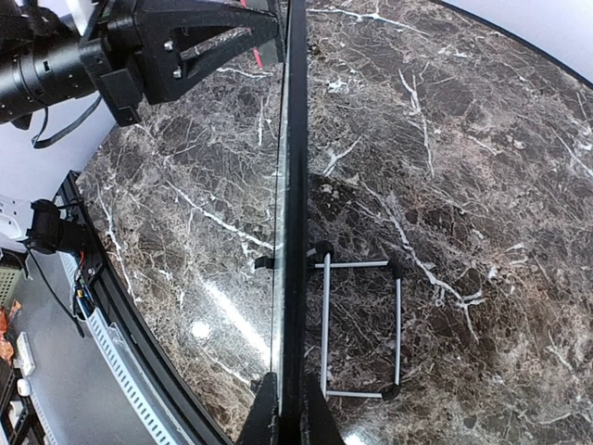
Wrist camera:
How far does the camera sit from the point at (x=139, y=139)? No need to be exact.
56 cm
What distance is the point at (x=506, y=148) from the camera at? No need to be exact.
32 cm
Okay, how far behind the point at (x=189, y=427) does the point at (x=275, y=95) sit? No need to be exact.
9 cm
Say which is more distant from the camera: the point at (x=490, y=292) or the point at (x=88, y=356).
The point at (x=88, y=356)
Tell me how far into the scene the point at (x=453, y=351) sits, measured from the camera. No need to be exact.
29 cm
